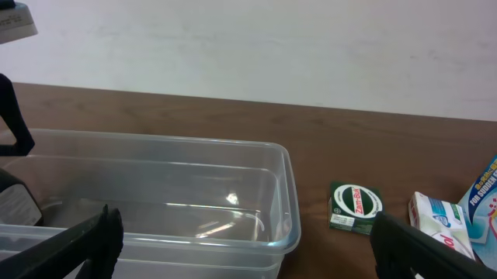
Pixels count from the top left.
fingertips → the green Zam-Buk box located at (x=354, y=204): 245 mm
the container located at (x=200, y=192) left or right of hand: left
the container forward distance from tips along the gripper's pointing direction: 180 mm
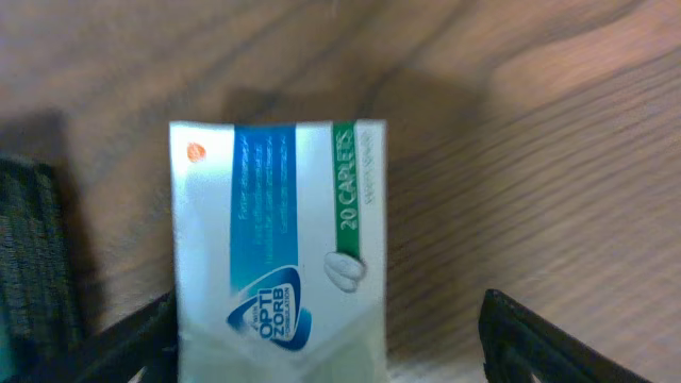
fingertips → the white pill box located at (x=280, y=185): 42 mm
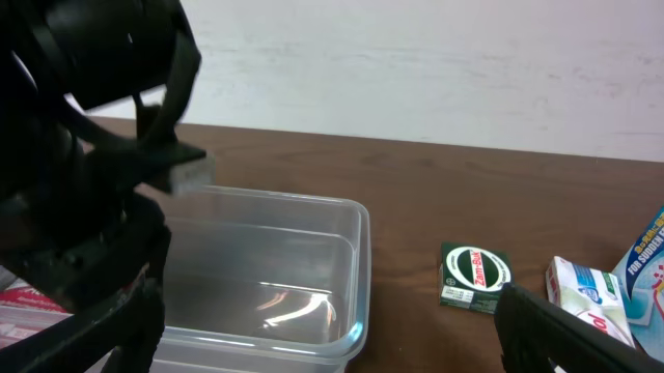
fingertips → the container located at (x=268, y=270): 232 mm
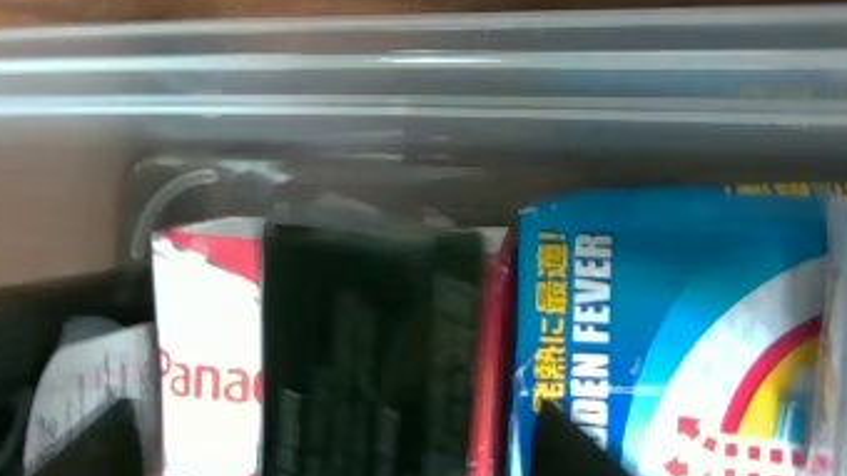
fingertips → the blue-and-yellow pack: 71 mm
